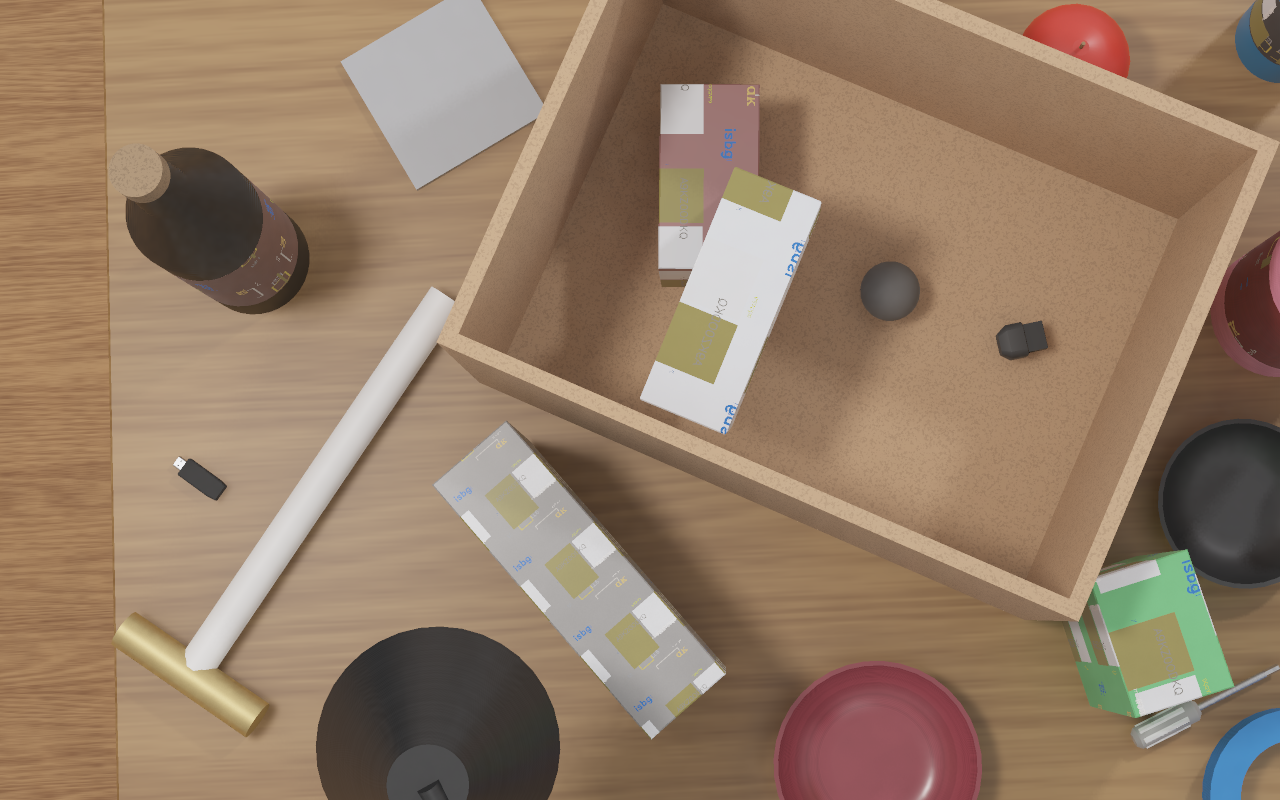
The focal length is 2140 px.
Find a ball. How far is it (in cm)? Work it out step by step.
Location: (890, 291)
Edges: (860, 291), (919, 291)
Size in pixels = 919 - 860 = 59 px
True size ≈ 3.9 cm
Distance = focal length * true size / size in pixels = 2140 * 3.9 / 59 = 141.5 cm
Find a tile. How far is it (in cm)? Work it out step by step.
Location: (443, 88)
Edges: (379, 125), (509, 48)
Size in pixels = sqrt((509 - 379)^2 + (125 - 48)^2) = 151 px
True size ≈ 10.4 cm
Distance = focal length * true size / size in pixels = 2140 * 10.4 / 151 = 147.4 cm
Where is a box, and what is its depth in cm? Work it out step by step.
Location: (1147, 637)
Edges: (1117, 562), (1165, 707)
Size in pixels = sqrt((1165 - 1117)^2 + (707 - 562)^2) = 153 px
True size ≈ 9.1 cm
Distance = focal length * true size / size in pixels = 2140 * 9.1 / 153 = 127.3 cm
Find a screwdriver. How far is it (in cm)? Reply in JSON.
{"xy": [1185, 714], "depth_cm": 140.2}
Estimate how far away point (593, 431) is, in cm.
144.2
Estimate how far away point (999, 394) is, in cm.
144.0
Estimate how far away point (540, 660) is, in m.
1.437
